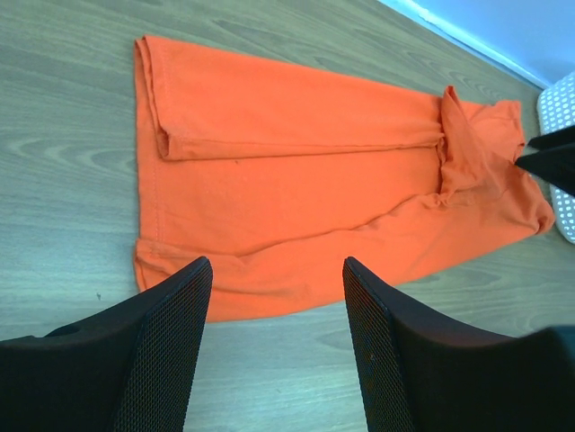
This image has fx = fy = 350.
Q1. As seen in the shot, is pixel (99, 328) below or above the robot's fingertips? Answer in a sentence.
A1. In the shot, pixel (99, 328) is below the robot's fingertips.

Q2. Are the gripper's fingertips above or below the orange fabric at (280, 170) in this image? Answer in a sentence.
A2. The gripper's fingertips appear below the orange fabric at (280, 170) in the image.

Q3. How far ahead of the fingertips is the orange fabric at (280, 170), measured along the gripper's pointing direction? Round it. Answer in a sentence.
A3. For the fingertips to be even with the orange fabric at (280, 170), the arm must advance 0.18 m.

